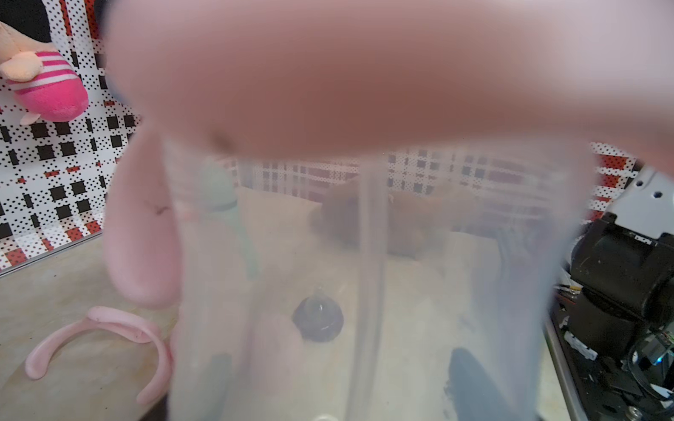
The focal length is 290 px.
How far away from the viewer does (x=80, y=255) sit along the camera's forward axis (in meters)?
0.467

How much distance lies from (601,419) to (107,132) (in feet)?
2.686

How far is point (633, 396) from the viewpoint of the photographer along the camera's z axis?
295 millimetres

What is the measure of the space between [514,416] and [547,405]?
12.69 inches

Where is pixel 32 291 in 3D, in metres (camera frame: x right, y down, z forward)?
(-0.407, 0.101, 0.387)

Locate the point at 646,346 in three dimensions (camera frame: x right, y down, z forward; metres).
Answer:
(0.357, 0.147, 0.329)

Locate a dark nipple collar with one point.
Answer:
(317, 316)

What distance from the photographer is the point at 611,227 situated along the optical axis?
292 millimetres

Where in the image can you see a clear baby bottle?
(367,308)

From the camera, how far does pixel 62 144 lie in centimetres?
49.2

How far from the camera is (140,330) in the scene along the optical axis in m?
0.301

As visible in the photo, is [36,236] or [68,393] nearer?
[68,393]

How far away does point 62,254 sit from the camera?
1.536 ft

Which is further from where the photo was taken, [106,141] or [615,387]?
[106,141]

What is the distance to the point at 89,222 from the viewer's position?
1.822ft

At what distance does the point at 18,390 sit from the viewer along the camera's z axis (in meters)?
0.264

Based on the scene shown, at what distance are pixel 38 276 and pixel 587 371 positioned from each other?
717 millimetres

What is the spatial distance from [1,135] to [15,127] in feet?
0.066

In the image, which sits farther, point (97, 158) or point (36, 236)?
point (97, 158)
